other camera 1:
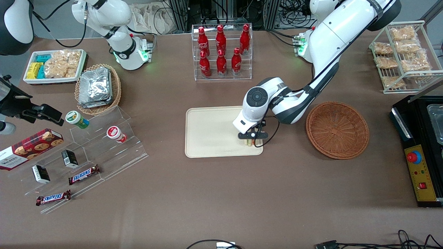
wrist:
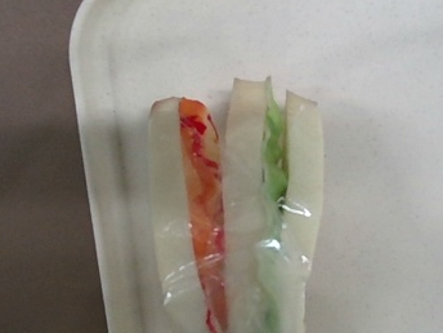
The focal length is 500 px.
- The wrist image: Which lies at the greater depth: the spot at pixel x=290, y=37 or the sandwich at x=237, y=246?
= spot at pixel x=290, y=37
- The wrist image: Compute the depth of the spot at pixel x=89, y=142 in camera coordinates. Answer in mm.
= 199
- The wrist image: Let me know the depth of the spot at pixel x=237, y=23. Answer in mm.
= 187
